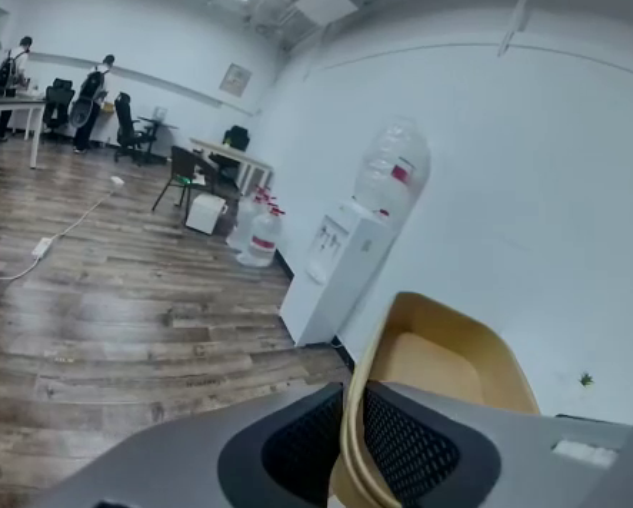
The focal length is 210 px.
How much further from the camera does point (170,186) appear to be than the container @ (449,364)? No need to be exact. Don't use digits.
two hundred eighty-seven centimetres

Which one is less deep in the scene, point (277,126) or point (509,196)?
point (509,196)

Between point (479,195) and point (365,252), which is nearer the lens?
point (479,195)

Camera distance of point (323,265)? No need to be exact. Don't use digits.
one hundred seventeen centimetres

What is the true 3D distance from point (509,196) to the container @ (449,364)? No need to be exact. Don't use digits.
ninety-seven centimetres

